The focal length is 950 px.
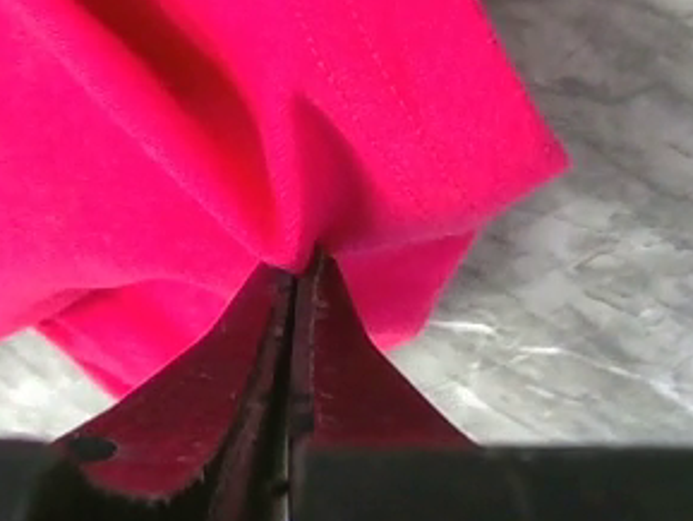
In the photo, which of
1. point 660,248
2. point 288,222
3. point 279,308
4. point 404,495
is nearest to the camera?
point 404,495

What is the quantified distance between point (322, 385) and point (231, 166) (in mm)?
73

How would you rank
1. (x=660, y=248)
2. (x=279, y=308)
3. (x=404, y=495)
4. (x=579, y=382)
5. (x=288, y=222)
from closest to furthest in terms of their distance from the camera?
(x=404, y=495) < (x=279, y=308) < (x=288, y=222) < (x=660, y=248) < (x=579, y=382)

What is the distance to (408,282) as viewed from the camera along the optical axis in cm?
17.1

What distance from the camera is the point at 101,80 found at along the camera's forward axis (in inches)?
6.40

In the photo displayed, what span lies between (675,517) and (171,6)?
145 mm

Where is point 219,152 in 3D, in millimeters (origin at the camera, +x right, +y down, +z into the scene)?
(-22, -19, 161)

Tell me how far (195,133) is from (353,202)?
0.032 m

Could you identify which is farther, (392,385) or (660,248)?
(660,248)

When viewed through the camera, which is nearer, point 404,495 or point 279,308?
point 404,495

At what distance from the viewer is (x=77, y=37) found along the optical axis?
0.534 feet

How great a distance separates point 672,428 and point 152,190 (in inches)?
4.48

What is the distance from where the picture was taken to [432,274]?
0.562 feet

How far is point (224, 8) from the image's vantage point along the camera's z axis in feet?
0.514

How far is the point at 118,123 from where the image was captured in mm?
166

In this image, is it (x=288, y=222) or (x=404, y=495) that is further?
(x=288, y=222)

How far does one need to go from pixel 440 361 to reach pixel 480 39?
0.288 feet

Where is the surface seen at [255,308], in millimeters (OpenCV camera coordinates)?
(-11, 6, 119)

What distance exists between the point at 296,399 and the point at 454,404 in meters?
0.132

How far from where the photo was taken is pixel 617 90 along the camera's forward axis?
0.156 m

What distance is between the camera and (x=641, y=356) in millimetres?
187

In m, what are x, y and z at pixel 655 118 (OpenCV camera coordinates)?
(0.052, -0.024, 0.156)

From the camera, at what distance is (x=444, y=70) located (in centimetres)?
14.8
